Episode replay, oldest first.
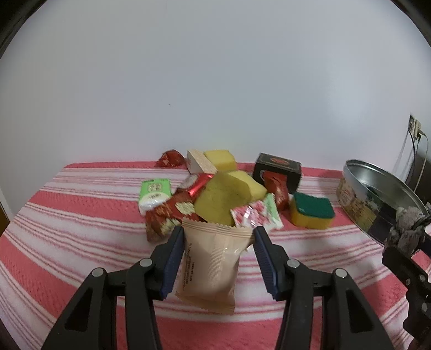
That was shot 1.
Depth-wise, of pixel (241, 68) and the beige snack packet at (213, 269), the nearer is the beige snack packet at (213, 269).
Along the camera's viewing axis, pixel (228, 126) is 0.368m out.
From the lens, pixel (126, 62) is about 0.287m away.
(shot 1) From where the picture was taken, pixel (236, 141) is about 0.385m away.
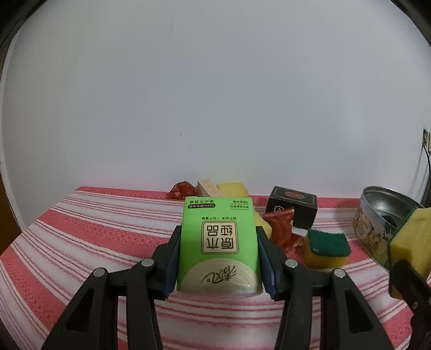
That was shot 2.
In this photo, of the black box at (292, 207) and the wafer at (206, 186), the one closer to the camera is the black box.
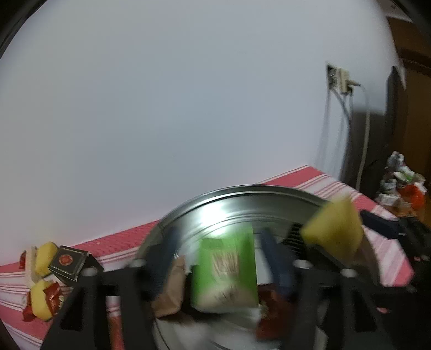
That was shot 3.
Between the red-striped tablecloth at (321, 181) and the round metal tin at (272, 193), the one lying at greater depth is the red-striped tablecloth.
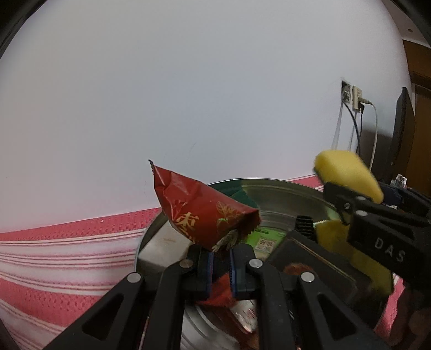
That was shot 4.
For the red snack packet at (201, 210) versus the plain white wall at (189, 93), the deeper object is the plain white wall.
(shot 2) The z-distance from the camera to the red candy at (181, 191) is 0.355m.
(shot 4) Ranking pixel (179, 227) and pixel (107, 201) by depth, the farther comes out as pixel (107, 201).
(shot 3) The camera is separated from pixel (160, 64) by 0.209m.
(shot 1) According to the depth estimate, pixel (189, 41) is 0.273m from the camera.
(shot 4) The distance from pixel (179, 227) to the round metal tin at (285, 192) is 0.214m.
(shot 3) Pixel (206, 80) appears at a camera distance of 0.249m.
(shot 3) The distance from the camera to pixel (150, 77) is 0.213m.
